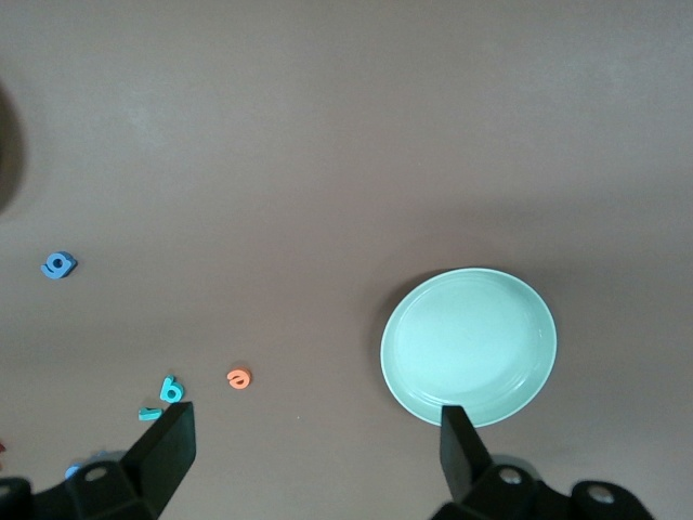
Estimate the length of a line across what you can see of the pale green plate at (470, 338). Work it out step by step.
True size ≈ 19.6 cm
Edge pixels: (382, 342), (555, 351)
Apparent size = sqrt((555 - 382)^2 + (351 - 342)^2) = 173 px
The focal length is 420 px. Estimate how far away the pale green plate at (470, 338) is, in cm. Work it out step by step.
Depth = focal length * true size / apparent size = 420 * 19.6 / 173 = 47.6 cm
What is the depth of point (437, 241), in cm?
46.2
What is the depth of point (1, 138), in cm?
43.3
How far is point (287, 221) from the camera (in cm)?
45.6
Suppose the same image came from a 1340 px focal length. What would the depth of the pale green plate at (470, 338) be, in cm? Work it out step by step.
Depth = focal length * true size / apparent size = 1340 * 19.6 / 173 = 151.8 cm
